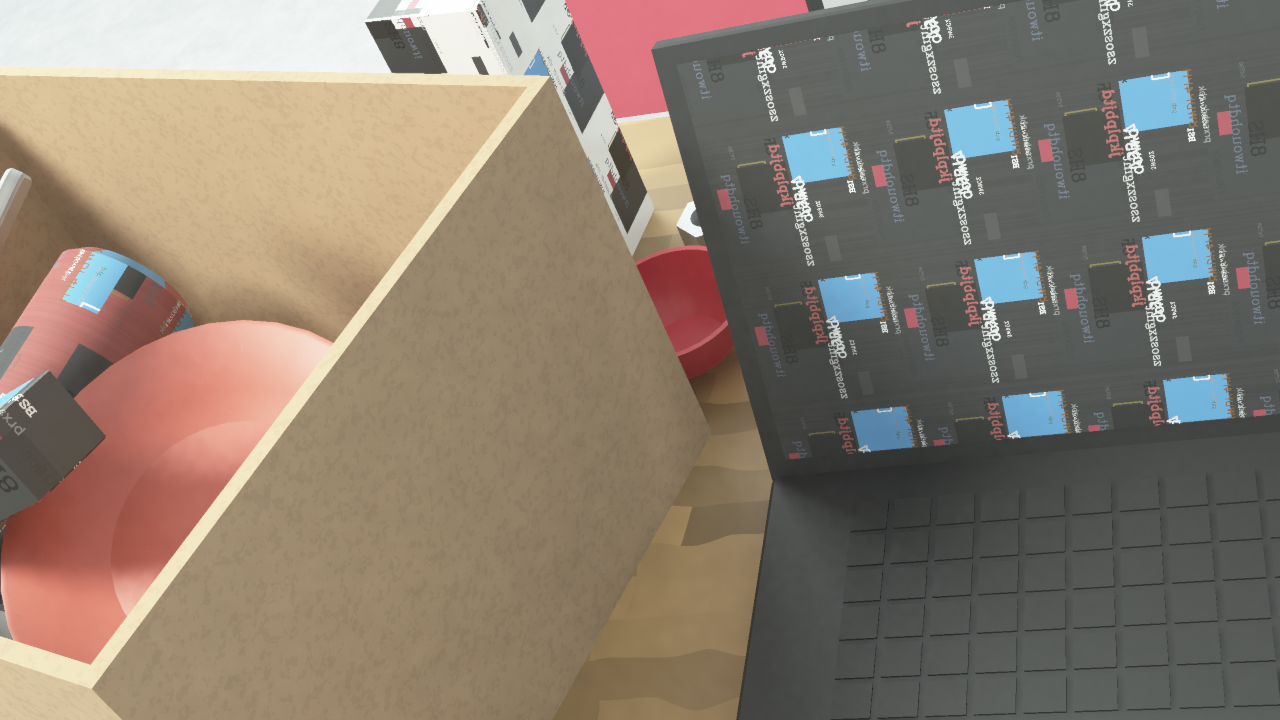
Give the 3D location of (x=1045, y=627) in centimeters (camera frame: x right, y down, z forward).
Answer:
(16.1, 10.6, 64.6)

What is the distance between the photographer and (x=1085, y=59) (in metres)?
0.617

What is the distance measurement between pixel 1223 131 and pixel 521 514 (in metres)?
0.315

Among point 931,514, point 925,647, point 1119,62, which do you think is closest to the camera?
point 1119,62

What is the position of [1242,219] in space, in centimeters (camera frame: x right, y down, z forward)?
(23.4, -5.5, 63.3)

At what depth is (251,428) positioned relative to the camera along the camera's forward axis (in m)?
0.755

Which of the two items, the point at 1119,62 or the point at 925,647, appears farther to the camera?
the point at 925,647

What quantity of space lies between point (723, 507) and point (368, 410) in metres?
0.229

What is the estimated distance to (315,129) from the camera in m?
0.751

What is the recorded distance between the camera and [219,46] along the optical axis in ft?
10.772

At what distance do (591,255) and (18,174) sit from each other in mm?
256

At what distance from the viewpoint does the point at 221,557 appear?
53.8 centimetres

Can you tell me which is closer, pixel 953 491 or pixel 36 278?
pixel 953 491

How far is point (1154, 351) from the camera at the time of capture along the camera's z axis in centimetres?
67.1

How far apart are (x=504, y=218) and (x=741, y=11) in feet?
6.007

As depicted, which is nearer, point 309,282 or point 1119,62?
point 1119,62

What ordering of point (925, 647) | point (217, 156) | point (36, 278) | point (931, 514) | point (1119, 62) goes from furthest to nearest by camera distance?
point (36, 278) → point (217, 156) → point (931, 514) → point (925, 647) → point (1119, 62)

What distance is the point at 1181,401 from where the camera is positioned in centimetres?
67.9

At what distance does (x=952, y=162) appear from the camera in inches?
25.65

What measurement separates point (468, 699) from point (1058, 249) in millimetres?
300

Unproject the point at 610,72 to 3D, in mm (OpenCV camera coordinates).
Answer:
(-46, -449, 2545)

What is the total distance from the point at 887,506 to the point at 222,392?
0.310 m

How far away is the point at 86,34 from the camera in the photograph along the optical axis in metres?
3.544
